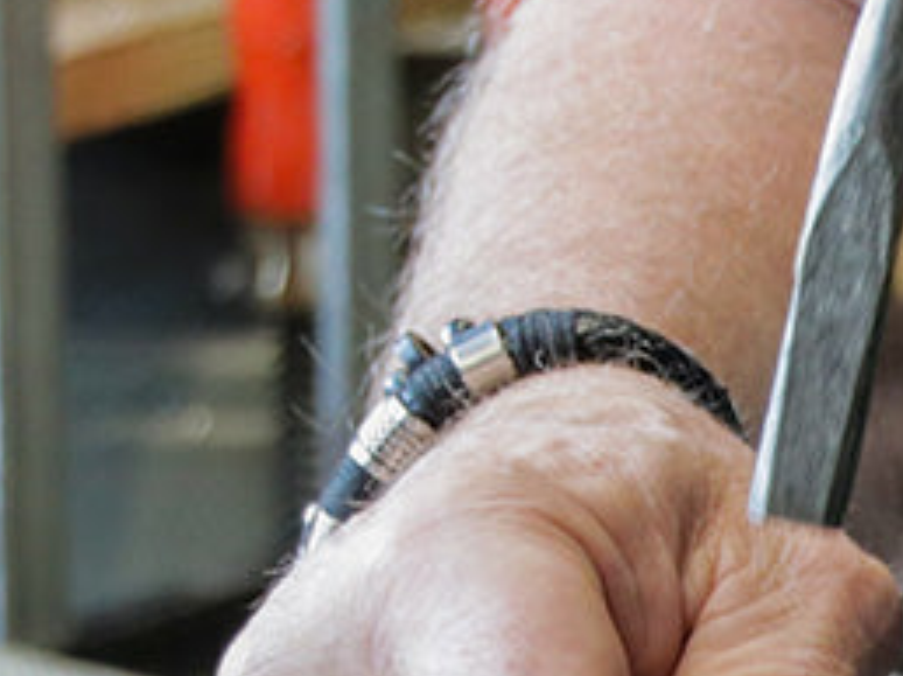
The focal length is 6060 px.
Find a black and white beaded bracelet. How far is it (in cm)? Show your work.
Pixel: (481, 376)
Edge pixels: (306, 509), (659, 334)
Size in the image = √((659 - 306)² + (509 - 334)²) = 394 px
True size ≈ 7.0 cm
Depth = focal length · true size / size in the image = 6060 · 7.0 / 394 = 107.7 cm
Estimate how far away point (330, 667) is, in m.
1.019
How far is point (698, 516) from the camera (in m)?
1.038
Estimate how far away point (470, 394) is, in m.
1.074
